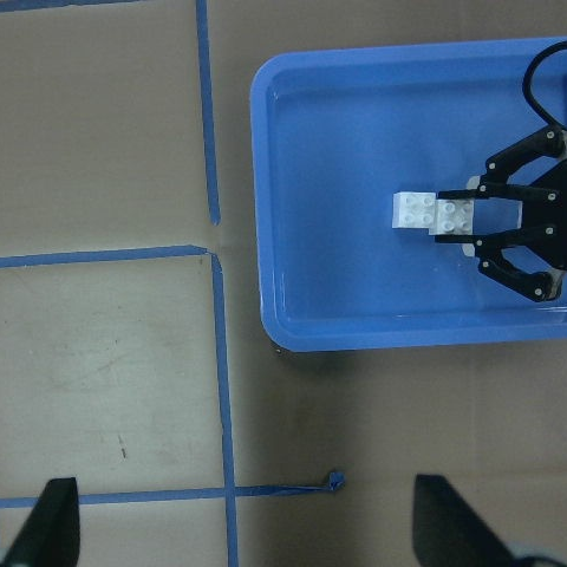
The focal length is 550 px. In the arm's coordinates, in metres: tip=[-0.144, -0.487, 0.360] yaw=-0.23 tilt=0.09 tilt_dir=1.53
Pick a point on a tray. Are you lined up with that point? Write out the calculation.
Tray: at (357, 126)
Going straight down, the gripper lands at: (229, 337)
Offset right in the image ≈ 0.123 m
Offset up in the image ≈ 0.196 m
Image right, in the arm's axes = (cos(yaw), sin(yaw)) = (cos(-0.23), sin(-0.23)) = (0.974, -0.228)
Image up, in the arm's axes = (-sin(yaw), cos(yaw)) = (0.228, 0.974)
Move = offset right × image right + offset up × image up = 0.123 × (0.974, -0.228) + 0.196 × (0.228, 0.974) = (0.164, 0.163) m
Goal = tip + move = (-0.144, -0.487) + (0.164, 0.163) = (0.020, -0.324) m
Distance to move = √(0.164² + 0.163²) = 0.231 m
Lined up (within 0.02 m)? 0.231 ≥ 0.02, so no
